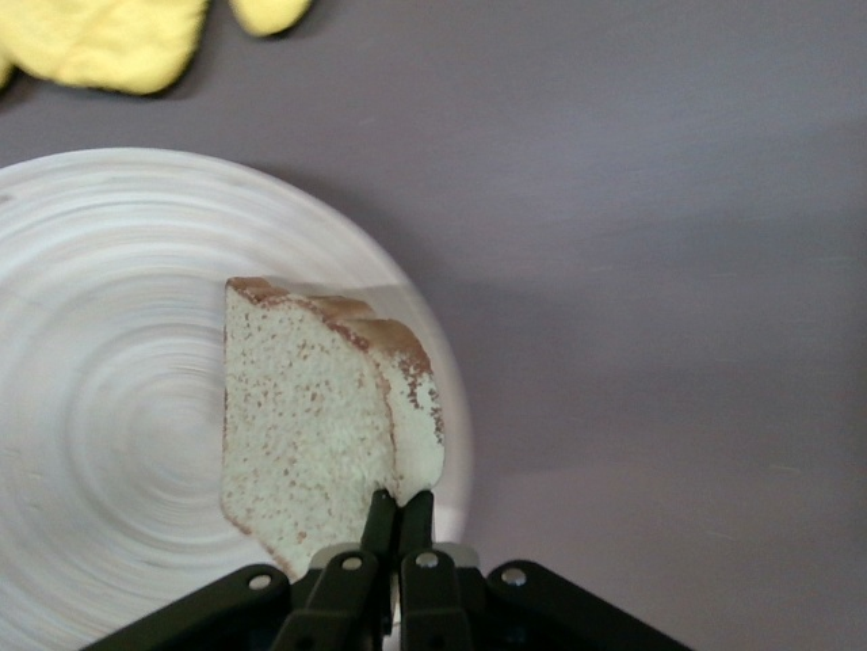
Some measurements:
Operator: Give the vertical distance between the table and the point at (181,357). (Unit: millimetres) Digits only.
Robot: 18
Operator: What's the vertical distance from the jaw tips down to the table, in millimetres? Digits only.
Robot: 137
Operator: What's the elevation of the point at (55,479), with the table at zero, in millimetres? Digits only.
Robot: 18
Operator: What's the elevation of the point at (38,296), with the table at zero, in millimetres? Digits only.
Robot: 28
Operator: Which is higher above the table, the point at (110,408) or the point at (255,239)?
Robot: point at (255,239)
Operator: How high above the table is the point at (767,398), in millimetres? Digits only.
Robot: 0
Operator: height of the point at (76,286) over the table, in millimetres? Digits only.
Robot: 27
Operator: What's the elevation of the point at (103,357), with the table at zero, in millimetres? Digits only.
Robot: 19
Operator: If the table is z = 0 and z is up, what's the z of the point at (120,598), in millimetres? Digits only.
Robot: 19
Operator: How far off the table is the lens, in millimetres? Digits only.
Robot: 288
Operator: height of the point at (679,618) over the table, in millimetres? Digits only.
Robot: 0
